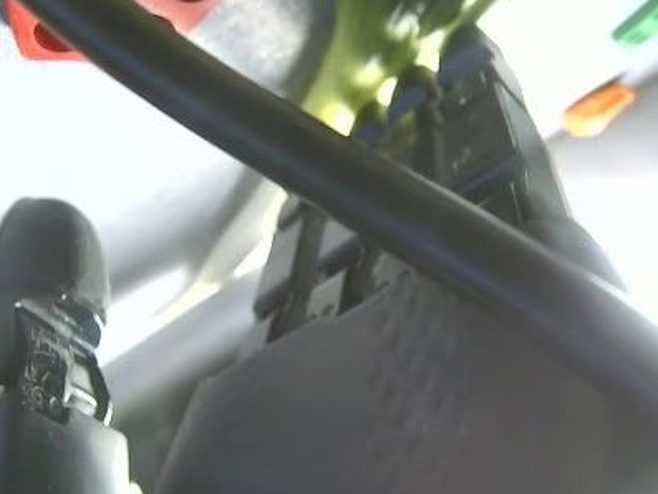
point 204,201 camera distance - 26 cm.
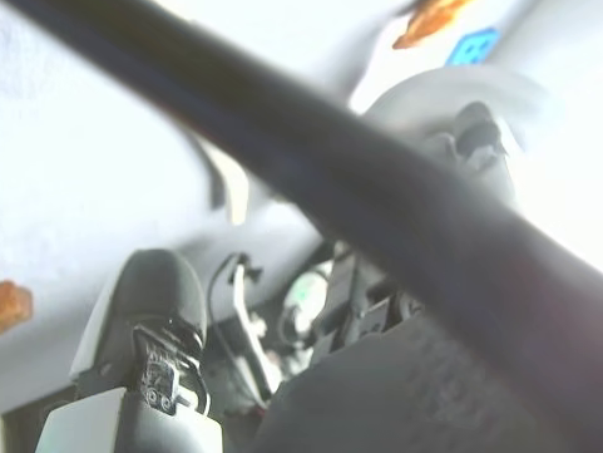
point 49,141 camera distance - 24 cm.
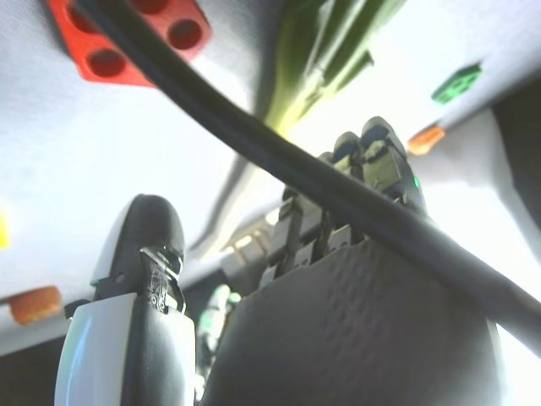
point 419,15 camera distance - 16 cm.
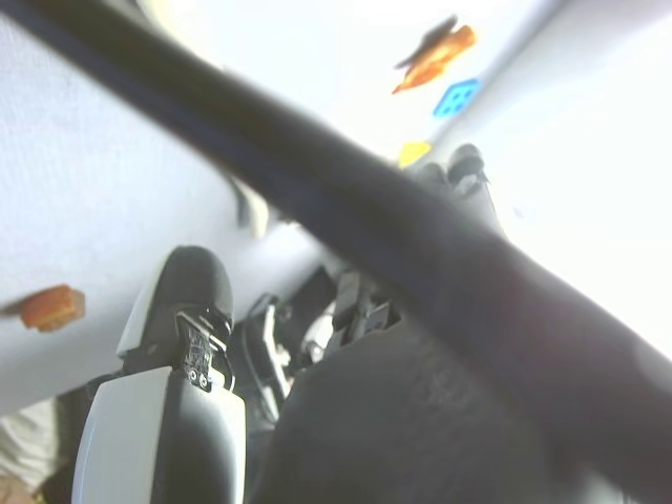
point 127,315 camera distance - 45 cm.
